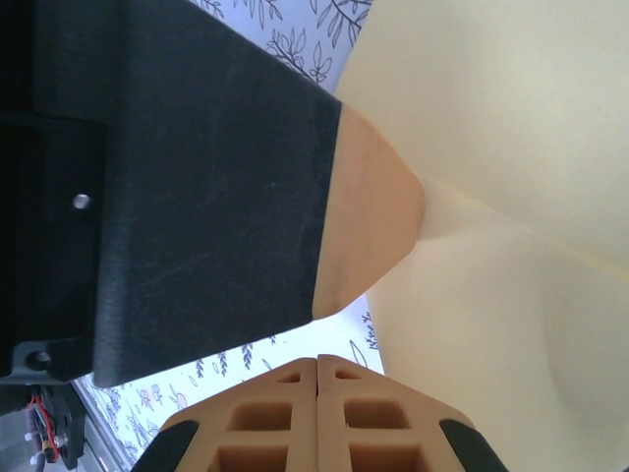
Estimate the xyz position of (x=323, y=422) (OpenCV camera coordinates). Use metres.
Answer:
(0.001, 0.031, 0.063)

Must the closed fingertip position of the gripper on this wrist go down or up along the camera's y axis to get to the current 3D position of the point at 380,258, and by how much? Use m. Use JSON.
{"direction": "up", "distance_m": 0.030}

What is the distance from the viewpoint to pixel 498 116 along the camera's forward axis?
0.262ft

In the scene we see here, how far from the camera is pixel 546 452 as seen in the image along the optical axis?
83 mm

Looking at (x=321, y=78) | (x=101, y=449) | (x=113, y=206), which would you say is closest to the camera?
(x=113, y=206)

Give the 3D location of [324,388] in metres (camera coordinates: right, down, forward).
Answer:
(0.002, 0.029, 0.074)

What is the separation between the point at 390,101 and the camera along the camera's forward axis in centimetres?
9.5

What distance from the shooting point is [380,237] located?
0.075 meters

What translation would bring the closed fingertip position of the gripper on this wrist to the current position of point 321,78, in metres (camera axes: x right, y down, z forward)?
(0.001, -0.078, 0.014)

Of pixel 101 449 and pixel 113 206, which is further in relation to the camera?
pixel 101 449

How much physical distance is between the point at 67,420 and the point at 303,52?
1.088 ft

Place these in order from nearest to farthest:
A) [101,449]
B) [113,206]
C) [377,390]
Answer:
[113,206], [377,390], [101,449]

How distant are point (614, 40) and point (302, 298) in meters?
0.070

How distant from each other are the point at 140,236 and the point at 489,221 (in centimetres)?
7.0

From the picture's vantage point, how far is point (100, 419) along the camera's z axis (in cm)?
27.3

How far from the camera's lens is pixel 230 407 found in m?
0.068

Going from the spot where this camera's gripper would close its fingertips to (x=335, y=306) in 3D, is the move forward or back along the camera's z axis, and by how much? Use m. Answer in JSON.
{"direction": "back", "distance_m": 0.027}

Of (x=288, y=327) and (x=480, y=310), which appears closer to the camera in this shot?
(x=288, y=327)

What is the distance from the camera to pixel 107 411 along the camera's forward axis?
25.9 centimetres

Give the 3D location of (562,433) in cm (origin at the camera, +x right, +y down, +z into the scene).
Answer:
(5.2, 4.2, 8.1)

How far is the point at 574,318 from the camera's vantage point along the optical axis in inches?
3.01

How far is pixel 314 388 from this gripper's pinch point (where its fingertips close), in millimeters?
19

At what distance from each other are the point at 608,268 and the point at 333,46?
8.2 centimetres

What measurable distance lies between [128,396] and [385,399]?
21.5 centimetres

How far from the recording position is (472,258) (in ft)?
0.288

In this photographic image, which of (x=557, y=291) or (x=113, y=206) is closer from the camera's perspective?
(x=113, y=206)

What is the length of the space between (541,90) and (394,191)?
0.113 feet
